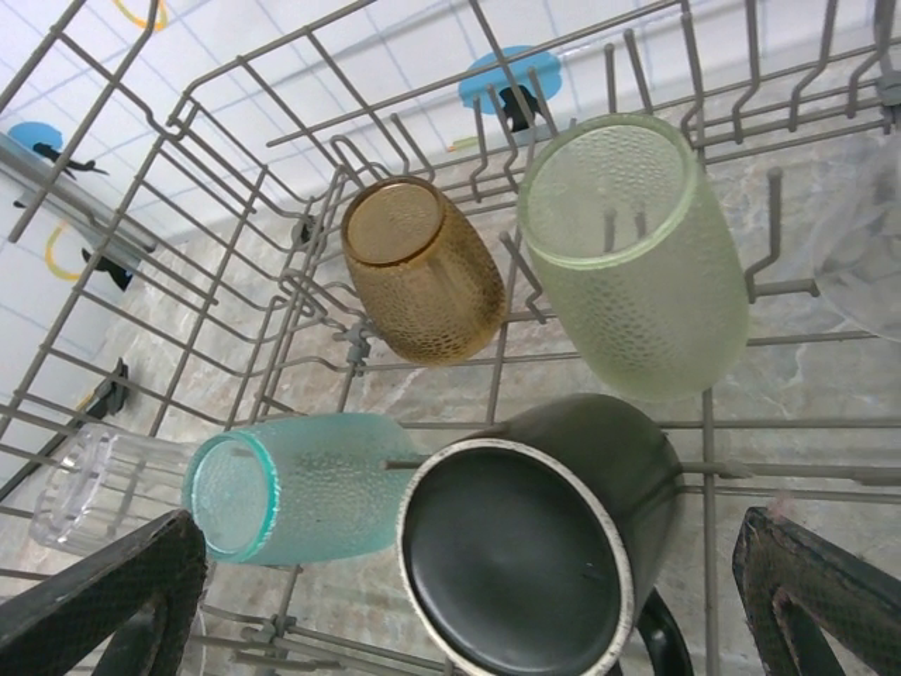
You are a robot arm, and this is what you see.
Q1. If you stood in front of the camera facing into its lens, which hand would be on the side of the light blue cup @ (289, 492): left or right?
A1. right

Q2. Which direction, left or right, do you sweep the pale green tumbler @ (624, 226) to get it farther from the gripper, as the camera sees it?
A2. right

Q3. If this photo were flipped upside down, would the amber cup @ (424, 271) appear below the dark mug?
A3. yes

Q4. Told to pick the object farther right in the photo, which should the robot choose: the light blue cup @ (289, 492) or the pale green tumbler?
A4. the pale green tumbler

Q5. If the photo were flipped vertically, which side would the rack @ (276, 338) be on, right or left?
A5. left

